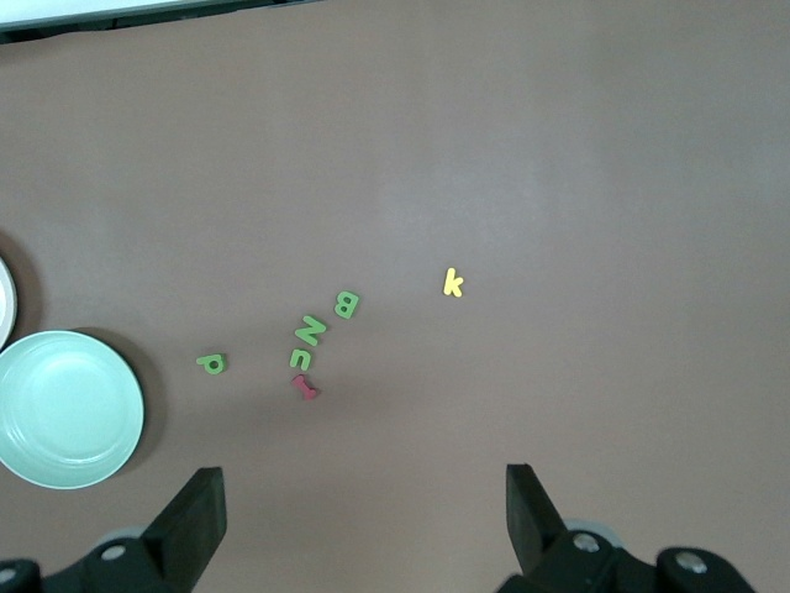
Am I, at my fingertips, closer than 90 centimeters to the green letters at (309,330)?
Yes.

